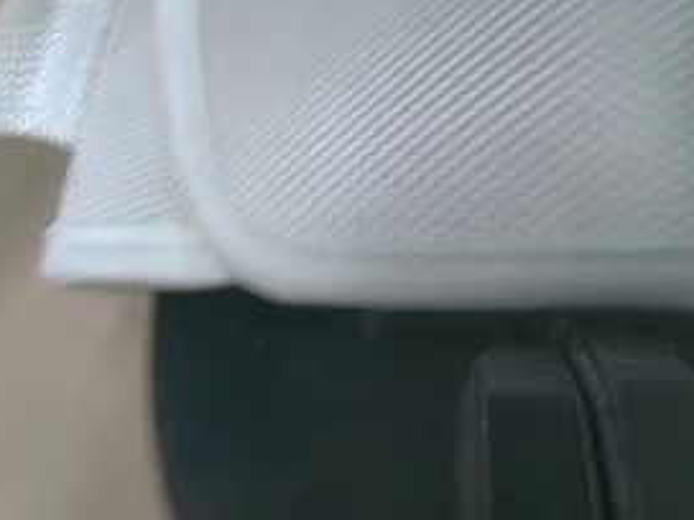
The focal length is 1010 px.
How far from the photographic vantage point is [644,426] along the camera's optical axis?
6.7 centimetres

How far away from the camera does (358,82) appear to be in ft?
0.409

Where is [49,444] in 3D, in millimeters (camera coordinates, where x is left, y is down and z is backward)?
(55, 35, -194)

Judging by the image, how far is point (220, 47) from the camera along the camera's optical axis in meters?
0.143

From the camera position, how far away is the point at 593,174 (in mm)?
98

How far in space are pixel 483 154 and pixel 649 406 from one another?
0.045 metres

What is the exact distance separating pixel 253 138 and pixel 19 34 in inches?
1.78

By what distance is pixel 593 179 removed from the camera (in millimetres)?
98

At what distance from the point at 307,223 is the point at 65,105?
73 mm

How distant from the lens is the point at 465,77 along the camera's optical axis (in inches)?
4.46

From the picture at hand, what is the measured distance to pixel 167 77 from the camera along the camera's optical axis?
0.495 feet

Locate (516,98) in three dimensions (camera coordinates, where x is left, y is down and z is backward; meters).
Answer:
(-0.018, -0.017, -0.108)

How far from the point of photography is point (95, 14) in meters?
0.182

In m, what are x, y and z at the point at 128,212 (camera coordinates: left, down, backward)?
(0.031, -0.007, -0.153)

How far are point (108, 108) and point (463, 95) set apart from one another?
0.256ft

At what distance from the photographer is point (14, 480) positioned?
0.639ft
